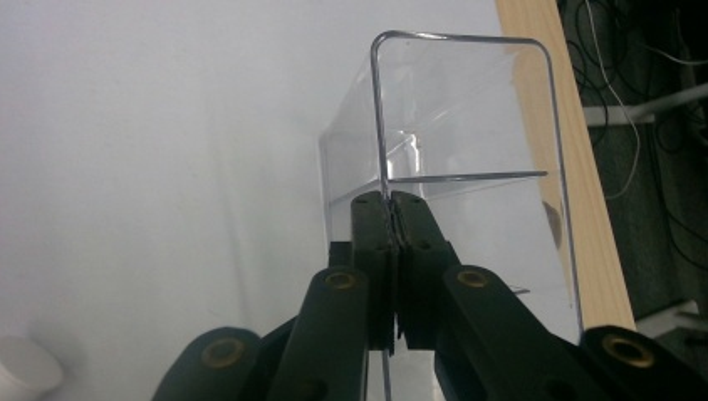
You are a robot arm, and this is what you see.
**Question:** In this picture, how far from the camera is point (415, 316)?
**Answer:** approximately 8.0 cm

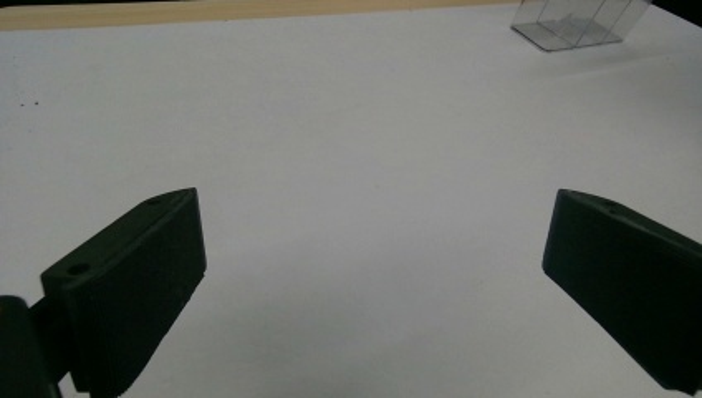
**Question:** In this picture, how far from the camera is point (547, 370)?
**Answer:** approximately 16.0 cm

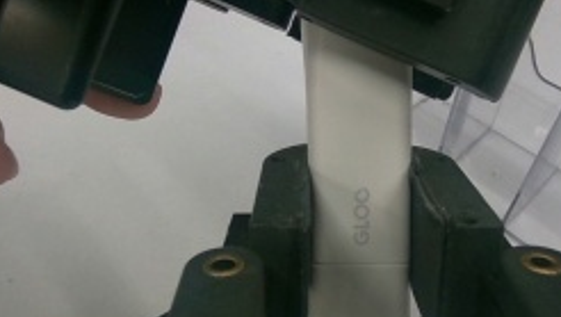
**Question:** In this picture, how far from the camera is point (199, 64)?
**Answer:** approximately 31.8 cm

